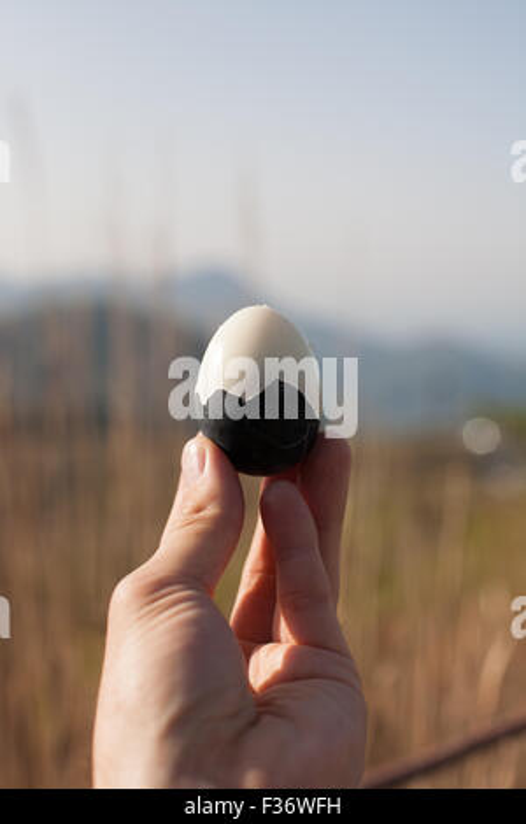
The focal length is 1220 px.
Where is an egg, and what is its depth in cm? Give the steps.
Position in the image: (260, 391)
Opposite edges: (251, 307), (267, 474)
Span in the image = √((267 − 251)² + (474 − 307)²) = 168 px
True span ≈ 5.6 cm
Distance from the camera = focal length × true span ÷ span in the image = 1220 × 5.6 ÷ 168 = 40.7 cm
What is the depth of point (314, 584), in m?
0.39
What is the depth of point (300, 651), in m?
0.39
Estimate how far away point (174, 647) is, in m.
0.35
